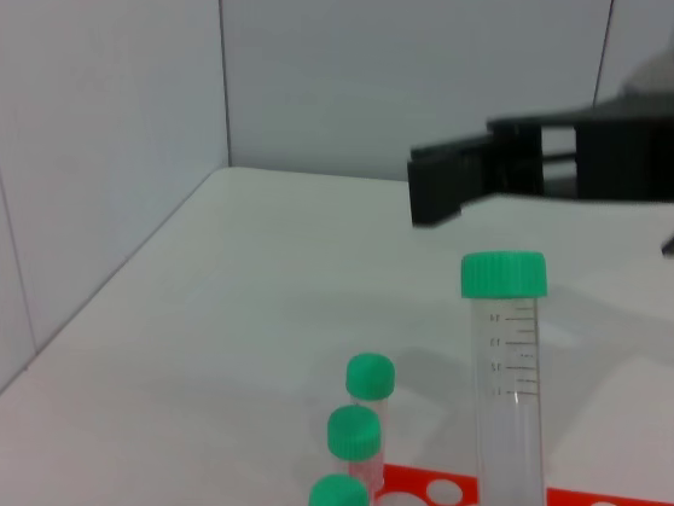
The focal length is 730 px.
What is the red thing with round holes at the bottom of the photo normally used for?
Holding tubes upright
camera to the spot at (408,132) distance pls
76.2cm.
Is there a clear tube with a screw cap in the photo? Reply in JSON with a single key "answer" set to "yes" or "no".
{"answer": "yes"}
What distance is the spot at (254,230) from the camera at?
67.5cm.
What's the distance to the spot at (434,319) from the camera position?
55.7cm.
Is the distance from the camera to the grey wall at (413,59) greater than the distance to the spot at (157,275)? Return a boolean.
True
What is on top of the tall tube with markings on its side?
A green cap is on top of the tall tube.
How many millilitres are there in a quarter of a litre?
There are 250 millilitres in a quarter of a litre.
